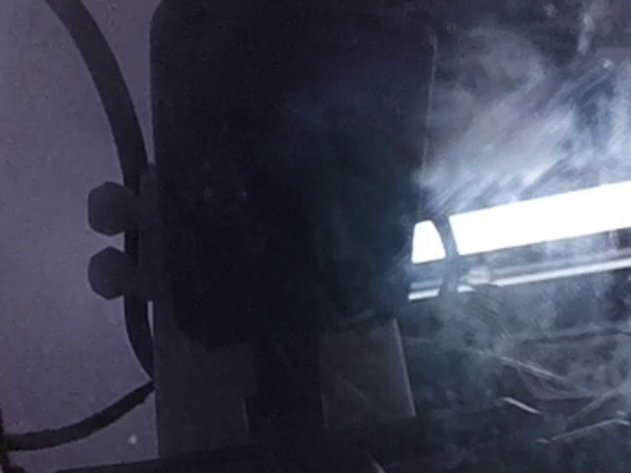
Prompt: need distance pixel 81,468 to the phone at 373,305
Round it.
Response: 3 cm.

Prompt: The phone at 373,305: more than 8 cm from the lens or not? Write 1 for yes and 0 for no.
Response: 0

Prompt: What is the distance between the camera and pixel 195,210? Round it.
Response: 4 cm.

